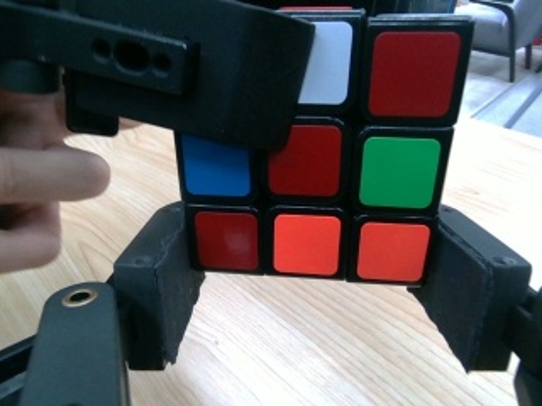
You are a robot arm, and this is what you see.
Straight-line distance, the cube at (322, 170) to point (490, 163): 15 inches.
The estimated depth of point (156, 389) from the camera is 7 inches.
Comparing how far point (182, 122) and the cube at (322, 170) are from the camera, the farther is the cube at (322, 170).
